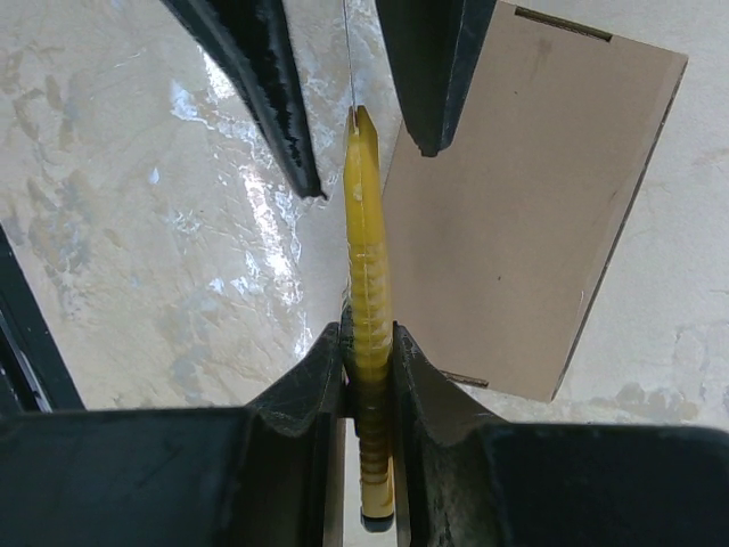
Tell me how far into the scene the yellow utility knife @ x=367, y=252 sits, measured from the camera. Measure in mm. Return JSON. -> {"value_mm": 100}
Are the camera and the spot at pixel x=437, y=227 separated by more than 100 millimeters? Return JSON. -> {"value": true}
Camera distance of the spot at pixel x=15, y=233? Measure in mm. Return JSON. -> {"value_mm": 286}
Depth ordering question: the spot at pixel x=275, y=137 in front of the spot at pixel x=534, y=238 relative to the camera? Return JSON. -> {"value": true}
